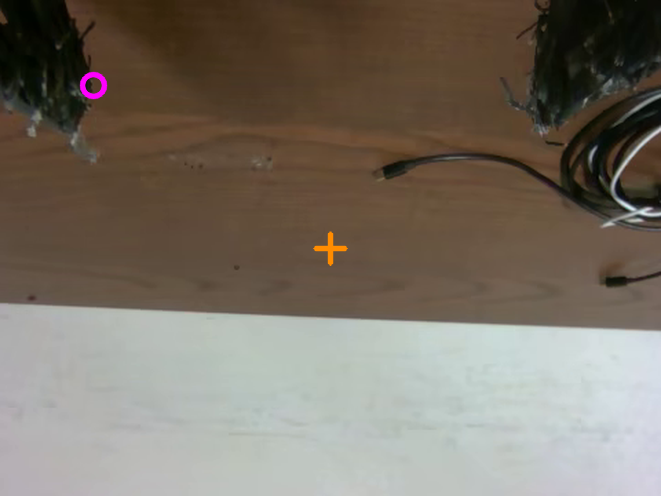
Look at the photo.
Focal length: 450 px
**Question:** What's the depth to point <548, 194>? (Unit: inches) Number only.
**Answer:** 15.0

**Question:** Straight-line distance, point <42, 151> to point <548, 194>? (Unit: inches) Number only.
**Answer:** 16.1

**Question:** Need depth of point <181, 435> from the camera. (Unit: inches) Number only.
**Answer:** 20.3

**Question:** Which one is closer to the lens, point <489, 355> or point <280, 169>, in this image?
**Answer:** point <280, 169>

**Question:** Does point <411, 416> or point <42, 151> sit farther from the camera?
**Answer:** point <411, 416>

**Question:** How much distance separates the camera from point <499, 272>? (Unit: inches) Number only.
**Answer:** 19.4

